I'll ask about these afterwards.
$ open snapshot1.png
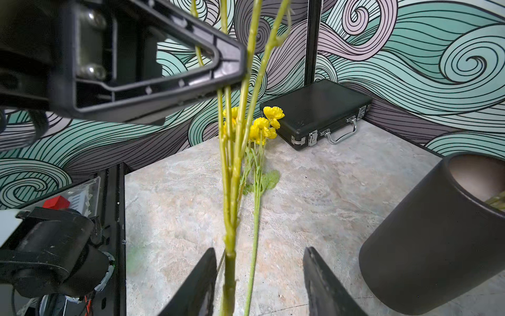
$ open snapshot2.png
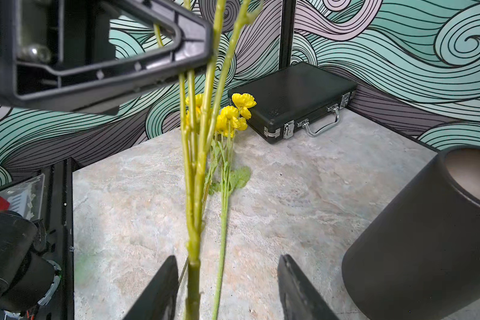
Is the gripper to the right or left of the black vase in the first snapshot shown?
Left.
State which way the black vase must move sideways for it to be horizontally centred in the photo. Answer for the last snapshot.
Left.
